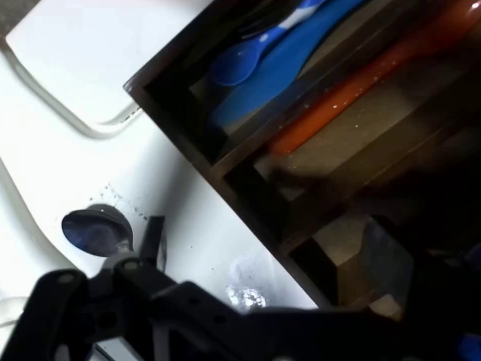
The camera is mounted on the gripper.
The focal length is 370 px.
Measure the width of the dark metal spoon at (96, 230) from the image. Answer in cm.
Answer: 4.6 cm
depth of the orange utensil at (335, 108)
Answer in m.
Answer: 0.247 m
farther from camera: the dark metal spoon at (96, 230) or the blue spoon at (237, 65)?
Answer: The dark metal spoon
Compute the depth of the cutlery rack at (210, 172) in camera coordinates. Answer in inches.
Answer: 8.7 in
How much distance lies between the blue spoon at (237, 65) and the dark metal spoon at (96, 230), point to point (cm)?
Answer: 15.3 cm
